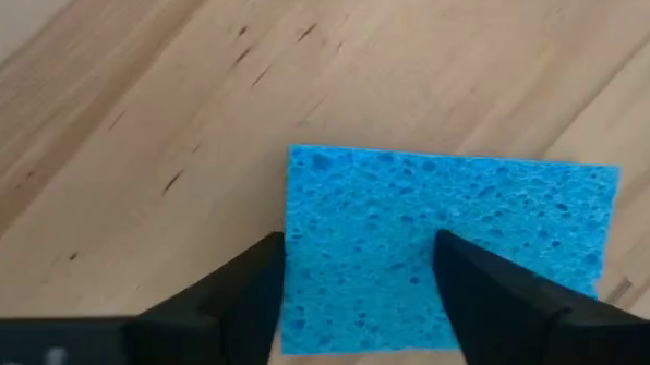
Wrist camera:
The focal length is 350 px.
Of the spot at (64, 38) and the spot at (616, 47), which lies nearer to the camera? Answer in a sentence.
The spot at (64, 38) sits closer.
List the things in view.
sponge, wooden surface, gripper fingers
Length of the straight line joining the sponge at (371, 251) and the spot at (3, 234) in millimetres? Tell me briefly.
Estimated: 110 mm.
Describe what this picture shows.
A blue sponge lies on a light wooden surface, with the gripper's two black fingers reaching in from the bottom edge.
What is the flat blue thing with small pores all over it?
a sponge
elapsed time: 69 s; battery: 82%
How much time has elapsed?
69 s
